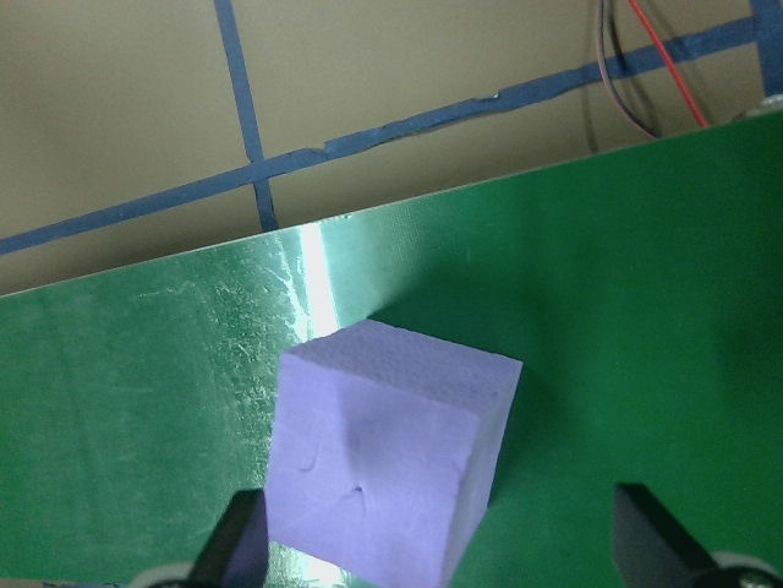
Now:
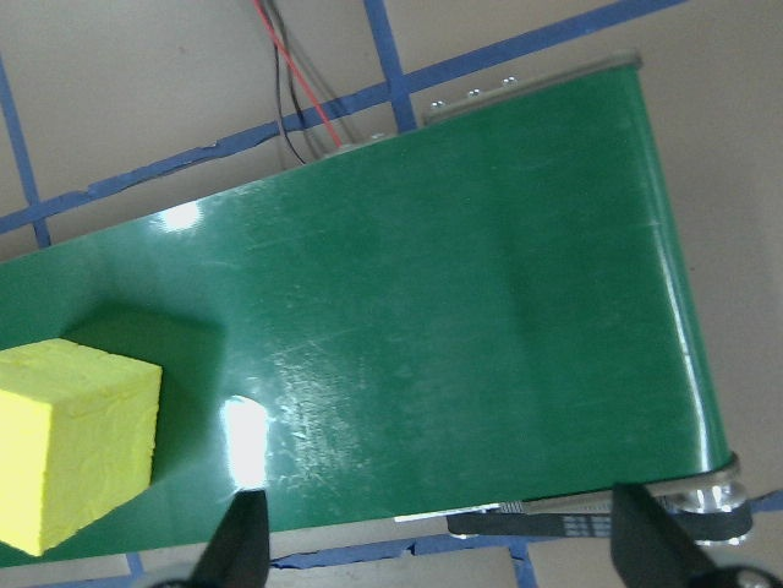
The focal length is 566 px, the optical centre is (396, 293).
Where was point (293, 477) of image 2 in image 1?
hidden
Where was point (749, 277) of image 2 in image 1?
out of view
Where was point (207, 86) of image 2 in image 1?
[492, 21]
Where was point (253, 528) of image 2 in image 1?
on the gripper
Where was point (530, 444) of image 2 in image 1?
out of view
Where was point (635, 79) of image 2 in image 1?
out of view
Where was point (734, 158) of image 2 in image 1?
out of view
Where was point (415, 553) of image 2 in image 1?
out of view
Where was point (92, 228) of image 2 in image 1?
[326, 193]
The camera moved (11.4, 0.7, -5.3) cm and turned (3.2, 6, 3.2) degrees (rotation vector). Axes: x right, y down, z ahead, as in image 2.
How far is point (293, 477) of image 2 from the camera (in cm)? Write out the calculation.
Same point in image 1: hidden, so can't triangulate
Estimated depth ≈ 24.2 cm
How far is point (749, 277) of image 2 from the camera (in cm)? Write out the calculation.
Same point in image 1: out of view, so can't triangulate
Estimated depth ≈ 25.8 cm
